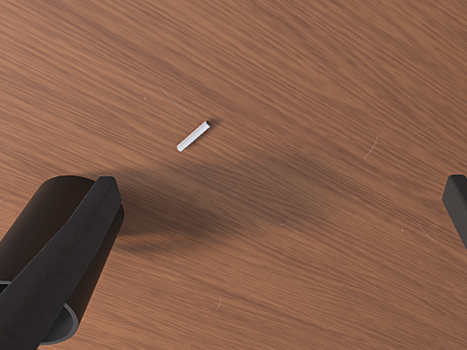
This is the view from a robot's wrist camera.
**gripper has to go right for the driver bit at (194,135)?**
no

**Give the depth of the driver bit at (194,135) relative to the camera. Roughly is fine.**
284 millimeters

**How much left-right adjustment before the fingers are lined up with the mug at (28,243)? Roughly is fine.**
156 millimeters left

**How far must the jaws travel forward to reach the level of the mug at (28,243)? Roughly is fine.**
72 millimeters

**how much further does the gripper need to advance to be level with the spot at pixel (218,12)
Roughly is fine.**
136 millimeters

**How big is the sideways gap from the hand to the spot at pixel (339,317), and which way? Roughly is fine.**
61 millimeters right

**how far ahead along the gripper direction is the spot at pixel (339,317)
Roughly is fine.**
140 millimeters

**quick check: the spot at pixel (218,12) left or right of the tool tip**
left

